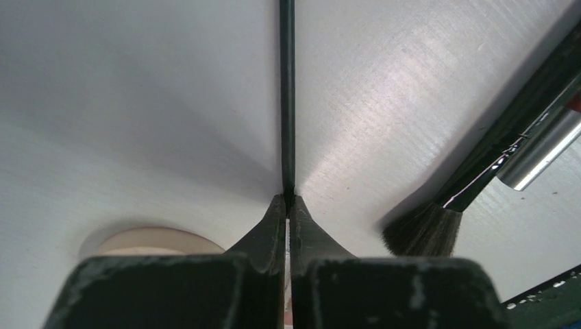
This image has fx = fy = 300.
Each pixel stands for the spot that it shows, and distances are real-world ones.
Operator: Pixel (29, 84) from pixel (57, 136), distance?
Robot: 23 millimetres
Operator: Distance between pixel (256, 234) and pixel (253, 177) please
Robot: 51 millimetres
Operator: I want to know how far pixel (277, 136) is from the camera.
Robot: 129 millimetres
